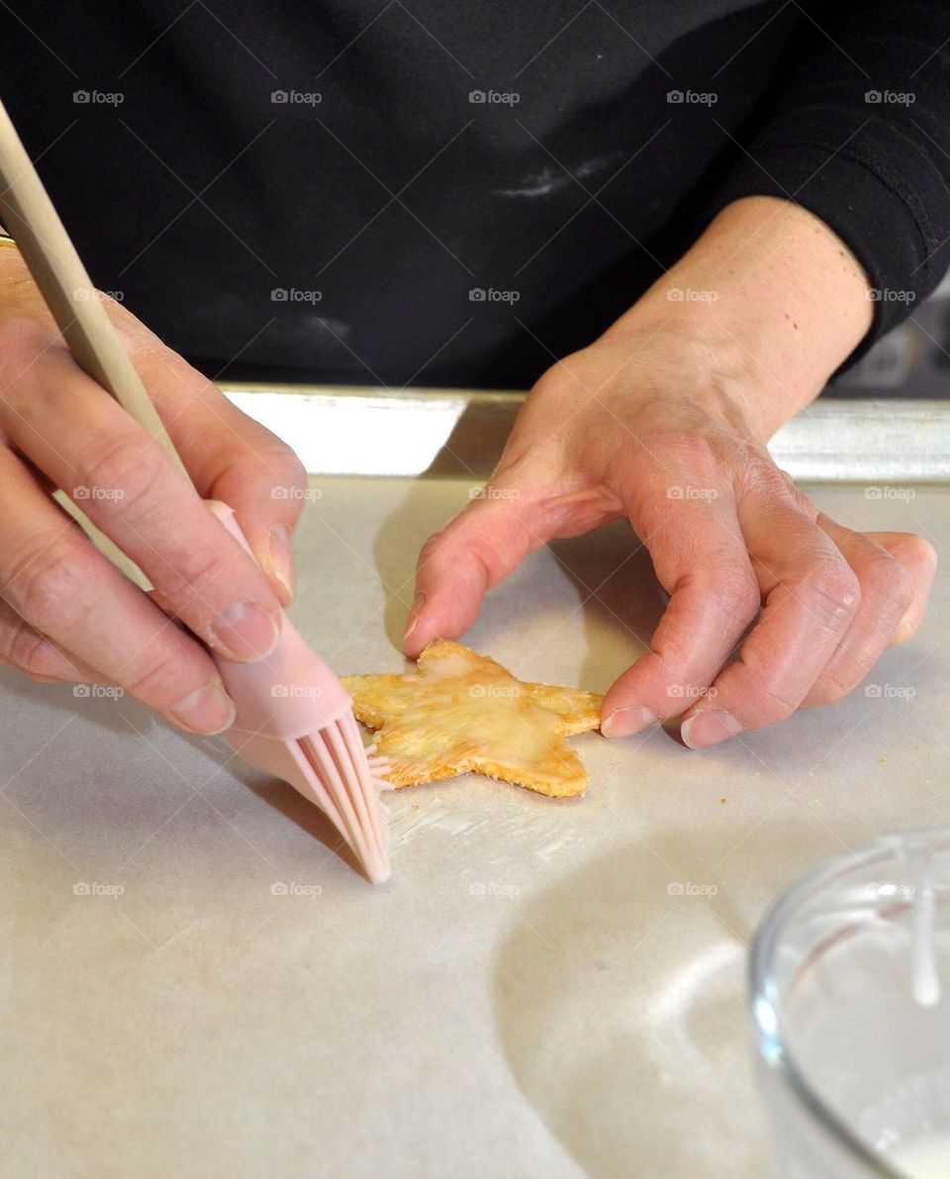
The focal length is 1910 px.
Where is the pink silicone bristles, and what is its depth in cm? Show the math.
Location: (308, 734)
Edges: (209, 504), (386, 878)
Span in the image = √((386 − 209)² + (878 − 504)²) = 414 px
Physical span ≈ 9.8 cm
Distance from the camera = focal length × physical span ÷ span in the image = 1910 × 9.8 ÷ 414 = 45.2 cm
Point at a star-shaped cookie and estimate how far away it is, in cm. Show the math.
Location: (475, 722)
Edges: (352, 701), (598, 727)
Span in the image = √((598 − 352)² + (727 − 701)²) = 247 px
Physical span ≈ 6.6 cm
Distance from the camera = focal length × physical span ÷ span in the image = 1910 × 6.6 ÷ 247 = 51.0 cm
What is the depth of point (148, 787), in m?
0.49
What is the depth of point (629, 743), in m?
0.51
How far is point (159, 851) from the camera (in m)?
0.47
